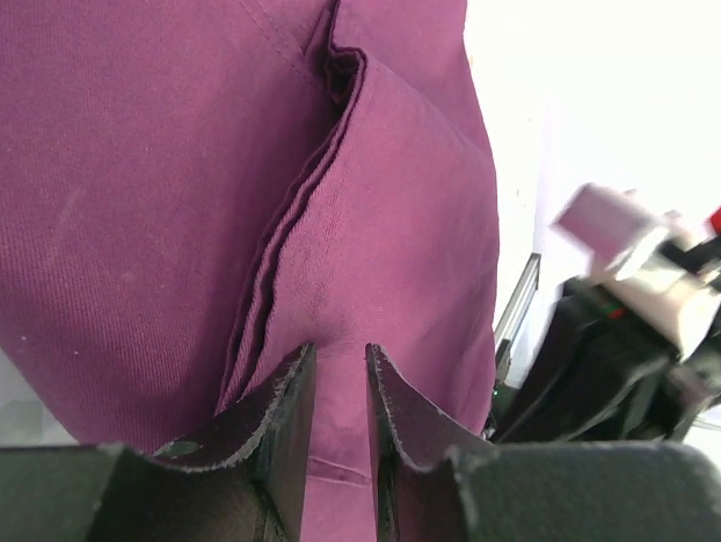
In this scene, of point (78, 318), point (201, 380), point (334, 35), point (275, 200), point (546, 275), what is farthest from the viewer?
point (546, 275)

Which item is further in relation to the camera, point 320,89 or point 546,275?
point 546,275

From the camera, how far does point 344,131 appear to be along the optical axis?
147mm

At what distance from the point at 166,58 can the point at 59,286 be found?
70 millimetres

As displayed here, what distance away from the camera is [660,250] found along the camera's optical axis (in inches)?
6.42

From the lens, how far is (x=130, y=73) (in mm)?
120

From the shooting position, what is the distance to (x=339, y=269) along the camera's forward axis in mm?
155

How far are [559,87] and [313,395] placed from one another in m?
0.606

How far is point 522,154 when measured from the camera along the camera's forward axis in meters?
0.554

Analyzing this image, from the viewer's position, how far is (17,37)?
0.329ft

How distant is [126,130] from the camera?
0.392 ft

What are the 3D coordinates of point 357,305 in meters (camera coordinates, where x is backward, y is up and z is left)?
(-0.169, -0.013, 0.001)

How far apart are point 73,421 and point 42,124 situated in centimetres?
7.5

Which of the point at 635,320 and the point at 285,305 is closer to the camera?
the point at 285,305

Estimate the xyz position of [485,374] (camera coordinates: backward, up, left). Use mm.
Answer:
(-305, -70, -85)

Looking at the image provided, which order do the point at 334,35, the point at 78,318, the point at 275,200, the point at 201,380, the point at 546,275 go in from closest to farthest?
the point at 78,318
the point at 201,380
the point at 275,200
the point at 334,35
the point at 546,275

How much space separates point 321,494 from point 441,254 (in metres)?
0.121

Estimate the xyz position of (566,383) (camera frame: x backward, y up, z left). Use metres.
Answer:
(-0.214, -0.054, -0.099)

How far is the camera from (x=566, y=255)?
29.72 inches

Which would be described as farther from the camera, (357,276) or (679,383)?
(679,383)

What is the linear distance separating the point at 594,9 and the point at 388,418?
0.631 meters

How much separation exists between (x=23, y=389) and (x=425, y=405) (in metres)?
0.108

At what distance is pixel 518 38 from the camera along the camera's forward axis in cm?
45.3
